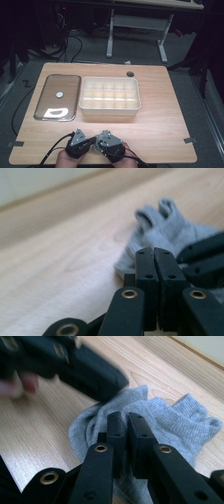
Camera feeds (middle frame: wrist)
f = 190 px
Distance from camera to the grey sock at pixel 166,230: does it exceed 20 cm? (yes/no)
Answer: No.
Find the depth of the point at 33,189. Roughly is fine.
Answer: Its depth is about 18 cm.
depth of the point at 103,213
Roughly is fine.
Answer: Looks like 18 cm.
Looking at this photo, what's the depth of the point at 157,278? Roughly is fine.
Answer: Estimated at 7 cm.
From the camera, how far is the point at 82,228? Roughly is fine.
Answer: Maybe 17 cm.
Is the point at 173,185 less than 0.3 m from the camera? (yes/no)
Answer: Yes.
